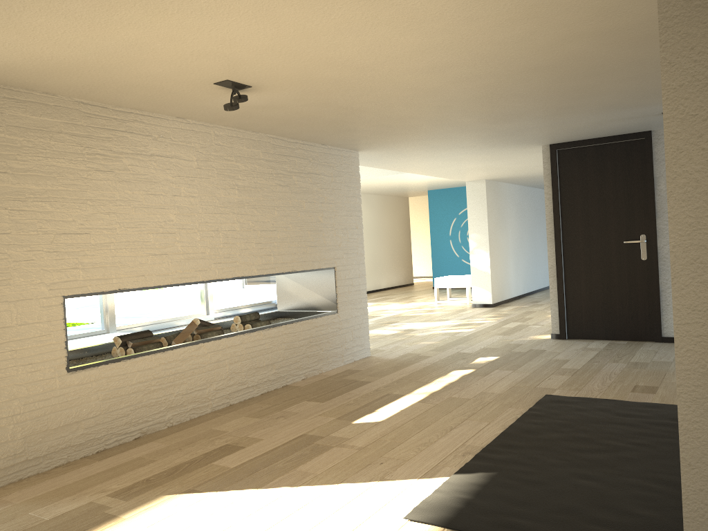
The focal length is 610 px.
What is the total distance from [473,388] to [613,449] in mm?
1456

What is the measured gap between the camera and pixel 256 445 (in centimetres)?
335

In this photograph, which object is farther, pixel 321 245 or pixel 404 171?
pixel 404 171

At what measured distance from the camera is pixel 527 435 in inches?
126

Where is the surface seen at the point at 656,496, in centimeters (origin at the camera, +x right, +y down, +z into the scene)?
(118, 93, 238)

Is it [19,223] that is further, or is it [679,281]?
[19,223]

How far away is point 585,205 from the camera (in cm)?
599

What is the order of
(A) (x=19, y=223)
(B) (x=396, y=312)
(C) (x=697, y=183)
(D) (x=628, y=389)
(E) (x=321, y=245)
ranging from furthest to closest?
(B) (x=396, y=312), (E) (x=321, y=245), (D) (x=628, y=389), (A) (x=19, y=223), (C) (x=697, y=183)

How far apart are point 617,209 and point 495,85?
9.28 feet

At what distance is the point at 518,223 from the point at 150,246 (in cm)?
801

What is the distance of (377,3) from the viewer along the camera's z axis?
2.28 metres

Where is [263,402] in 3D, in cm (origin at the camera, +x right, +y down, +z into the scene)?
(-64, 102, 429)

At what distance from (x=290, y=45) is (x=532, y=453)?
86.8 inches

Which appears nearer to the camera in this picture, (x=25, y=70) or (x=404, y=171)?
(x=25, y=70)

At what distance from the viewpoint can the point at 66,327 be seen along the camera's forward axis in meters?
3.27

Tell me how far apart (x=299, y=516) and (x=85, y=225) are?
198 cm

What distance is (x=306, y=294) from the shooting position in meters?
5.60

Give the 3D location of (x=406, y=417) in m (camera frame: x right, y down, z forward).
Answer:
(0.32, 0.97, 3.71)

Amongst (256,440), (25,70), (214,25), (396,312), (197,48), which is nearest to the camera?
(214,25)

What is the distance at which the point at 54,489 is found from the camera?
2866 mm

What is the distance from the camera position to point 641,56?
3.19 meters

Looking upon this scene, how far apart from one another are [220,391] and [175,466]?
1105 millimetres

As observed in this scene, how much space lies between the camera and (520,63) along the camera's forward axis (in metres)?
3.19
